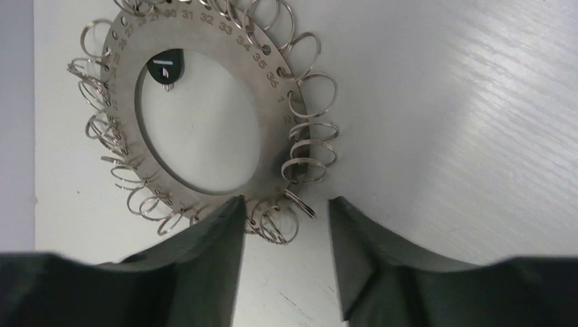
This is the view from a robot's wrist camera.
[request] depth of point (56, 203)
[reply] 10.5 inches
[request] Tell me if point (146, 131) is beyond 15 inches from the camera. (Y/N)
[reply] N
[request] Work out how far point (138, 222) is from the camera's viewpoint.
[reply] 8.9 inches
